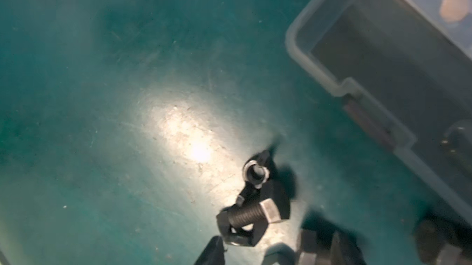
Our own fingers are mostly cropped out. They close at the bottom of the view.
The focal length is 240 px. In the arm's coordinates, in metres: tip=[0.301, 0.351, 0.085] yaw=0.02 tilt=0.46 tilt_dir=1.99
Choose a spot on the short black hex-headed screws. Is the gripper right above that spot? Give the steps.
Short black hex-headed screws: at (252, 214)
Where the gripper would land: (294, 197)
Gap right in the picture ≈ -0.025 m
Gap up in the picture ≈ -0.007 m
Picture right, in the arm's axes = (cos(yaw), sin(yaw)) = (cos(0.02), sin(0.02)) = (1.000, 0.020)
Picture up, in the arm's axes = (-sin(yaw), cos(yaw)) = (-0.020, 1.000)
Move = gap right · picture right + gap up · picture up = -0.025 · (1.000, 0.020) + (-0.007) · (-0.020, 1.000) = (-0.025, -0.007) m
New position = tip + move = (0.301, 0.351) + (-0.025, -0.007) = (0.276, 0.344) m
Distance to move = √((-0.025)² + (-0.007)²) = 0.026 m
Lined up (within 0.02 m)? 0.026 ≥ 0.02, so no
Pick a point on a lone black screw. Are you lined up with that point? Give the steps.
Lone black screw: at (443, 254)
Where the gripper would land: (294, 197)
Gap right in the picture ≈ 0.084 m
Gap up in the picture ≈ -0.017 m
Picture right, in the arm's axes = (cos(yaw), sin(yaw)) = (cos(0.02), sin(0.02)) = (1.000, 0.020)
Picture up, in the arm's axes = (-sin(yaw), cos(yaw)) = (-0.020, 1.000)
Move = gap right · picture right + gap up · picture up = 0.084 · (1.000, 0.020) + (-0.017) · (-0.020, 1.000) = (0.084, -0.015) m
New position = tip + move = (0.301, 0.351) + (0.084, -0.015) = (0.385, 0.336) m
Distance to move = √(0.084² + (-0.015)²) = 0.085 m
Lined up (within 0.02 m)? 0.085 ≥ 0.02, so no
